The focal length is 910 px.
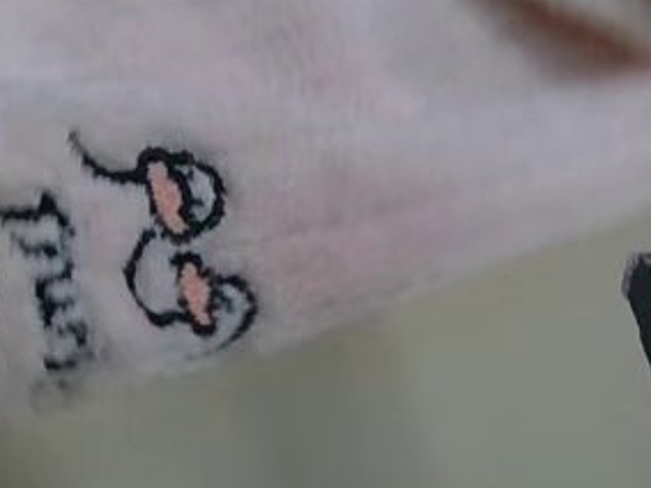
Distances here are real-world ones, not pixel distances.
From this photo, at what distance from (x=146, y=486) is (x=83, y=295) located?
2.5cm

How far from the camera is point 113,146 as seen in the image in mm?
118

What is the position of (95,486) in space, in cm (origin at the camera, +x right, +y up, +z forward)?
(-2.8, -3.0, 11.0)

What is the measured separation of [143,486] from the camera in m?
0.11

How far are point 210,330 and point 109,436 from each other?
0.02m

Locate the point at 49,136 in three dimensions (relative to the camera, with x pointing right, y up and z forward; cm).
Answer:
(-3.6, 1.4, 11.5)

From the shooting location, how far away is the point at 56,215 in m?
0.11

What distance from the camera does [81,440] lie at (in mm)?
111

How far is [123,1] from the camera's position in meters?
0.14

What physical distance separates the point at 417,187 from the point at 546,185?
2.5cm

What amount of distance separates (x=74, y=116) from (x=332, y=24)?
0.05 metres

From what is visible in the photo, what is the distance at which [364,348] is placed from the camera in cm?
13.2

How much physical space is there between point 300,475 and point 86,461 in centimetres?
2.9

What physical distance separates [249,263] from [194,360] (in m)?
0.01

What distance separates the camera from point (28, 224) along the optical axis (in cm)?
10.8

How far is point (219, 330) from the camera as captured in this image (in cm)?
12.1

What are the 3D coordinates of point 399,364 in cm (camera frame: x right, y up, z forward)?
(1.0, -1.7, 13.3)

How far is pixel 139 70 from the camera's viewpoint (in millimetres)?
129
